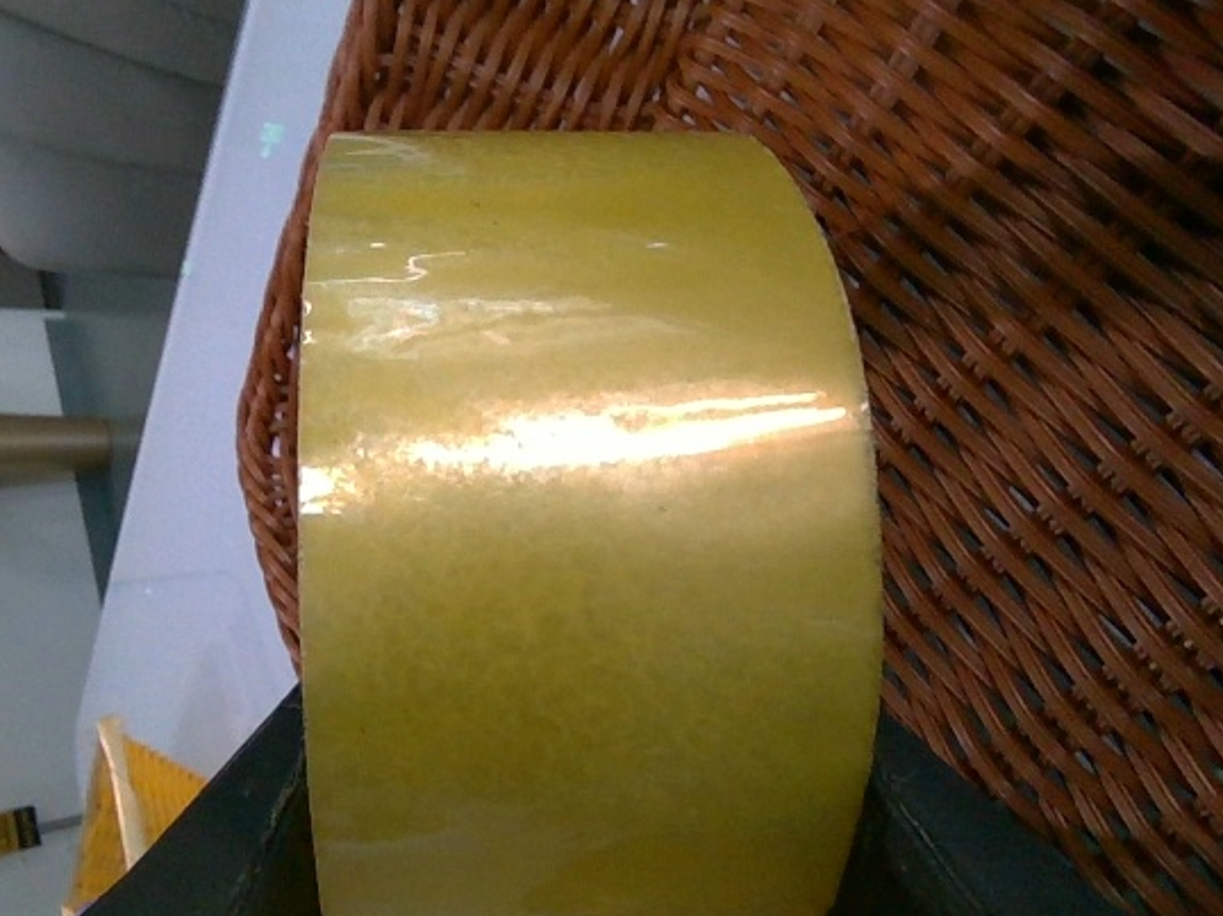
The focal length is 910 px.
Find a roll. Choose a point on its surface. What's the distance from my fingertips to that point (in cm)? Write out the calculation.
Where the fingertips would meet: pixel (570, 684), depth ≈ 10.0 cm
Roll: pixel (587, 510), depth ≈ 7.3 cm
Ahead = object depth - fingertip depth = 7.3 - 10.0 = -2.7 cm
Right of the fingertips ≈ -0.1 cm
Down from the fingertips ≈ -2.0 cm
Straight-line distance = √(ahead² + right² + down²) = √((-2.7)² + (-0.1)² + (-2.0)²) = 3.4 cm
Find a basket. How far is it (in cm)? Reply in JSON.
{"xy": [992, 101], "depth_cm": 13.3}
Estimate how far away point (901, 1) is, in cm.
14.2
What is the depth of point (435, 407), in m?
0.074
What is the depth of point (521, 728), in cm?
7.2
